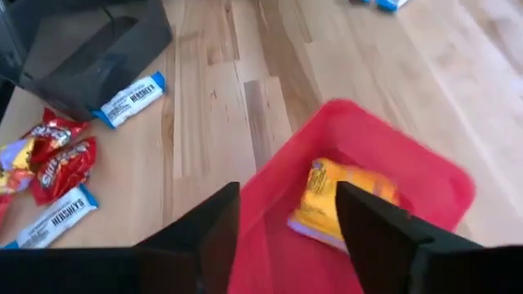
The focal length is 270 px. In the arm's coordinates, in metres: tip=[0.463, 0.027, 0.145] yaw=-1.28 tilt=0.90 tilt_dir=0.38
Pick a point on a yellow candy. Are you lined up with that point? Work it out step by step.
Yellow candy: at (324, 194)
Where the gripper would land if it went straight down: (296, 251)
Gap right in the image ≈ 0.024 m
Gap up in the image ≈ 0.036 m
Image right, in the arm's axes = (cos(yaw), sin(yaw)) = (cos(-1.28), sin(-1.28)) = (0.287, -0.958)
Image up, in the arm's axes = (-sin(yaw), cos(yaw)) = (0.958, 0.287)
Move = gap right · image right + gap up · image up = 0.024 · (0.287, -0.958) + 0.036 · (0.958, 0.287) = (0.041, -0.013) m
Target = tip + move = (0.463, 0.027) + (0.041, -0.013) = (0.504, 0.014) m
Distance to move = √(0.041² + (-0.013)²) = 0.043 m
Lined up (within 0.02 m)? 0.043 ≥ 0.02, so no
